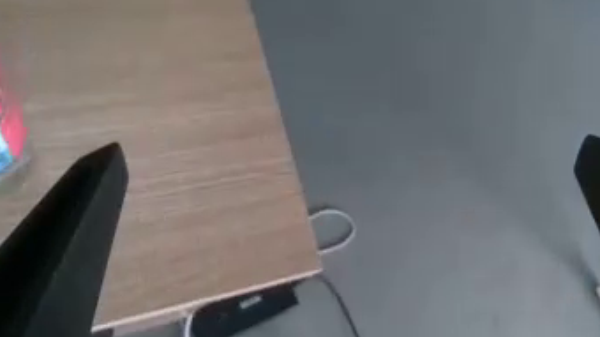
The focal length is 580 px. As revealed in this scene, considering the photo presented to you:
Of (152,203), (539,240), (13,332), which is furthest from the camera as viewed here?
(539,240)

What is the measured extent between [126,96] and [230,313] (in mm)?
874

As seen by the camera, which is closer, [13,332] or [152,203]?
[13,332]

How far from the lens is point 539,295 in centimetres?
143.8

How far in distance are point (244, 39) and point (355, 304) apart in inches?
36.89

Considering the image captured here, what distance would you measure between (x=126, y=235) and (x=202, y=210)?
53 millimetres

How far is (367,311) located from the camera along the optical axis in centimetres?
128.9

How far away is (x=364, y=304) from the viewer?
129.2 cm

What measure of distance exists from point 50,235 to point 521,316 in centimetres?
148.0

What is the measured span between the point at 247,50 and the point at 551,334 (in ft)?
4.21

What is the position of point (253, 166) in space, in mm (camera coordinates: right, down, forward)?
(-34, -1, 422)

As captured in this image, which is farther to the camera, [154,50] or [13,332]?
[154,50]

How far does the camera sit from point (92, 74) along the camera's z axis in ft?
1.33

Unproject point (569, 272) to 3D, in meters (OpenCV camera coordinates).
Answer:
(0.700, 0.272, 1.486)

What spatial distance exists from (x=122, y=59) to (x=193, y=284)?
0.17 m

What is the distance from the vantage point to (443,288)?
4.461ft

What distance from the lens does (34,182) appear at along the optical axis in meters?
0.37

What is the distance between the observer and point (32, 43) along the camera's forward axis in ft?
1.31

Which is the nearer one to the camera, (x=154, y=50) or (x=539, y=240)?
(x=154, y=50)

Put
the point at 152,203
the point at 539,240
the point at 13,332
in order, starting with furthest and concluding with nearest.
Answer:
the point at 539,240, the point at 152,203, the point at 13,332

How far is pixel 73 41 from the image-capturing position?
1.346ft

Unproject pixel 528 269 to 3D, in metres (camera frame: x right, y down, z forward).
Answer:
(0.578, 0.256, 1.448)

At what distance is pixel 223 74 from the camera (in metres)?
0.44
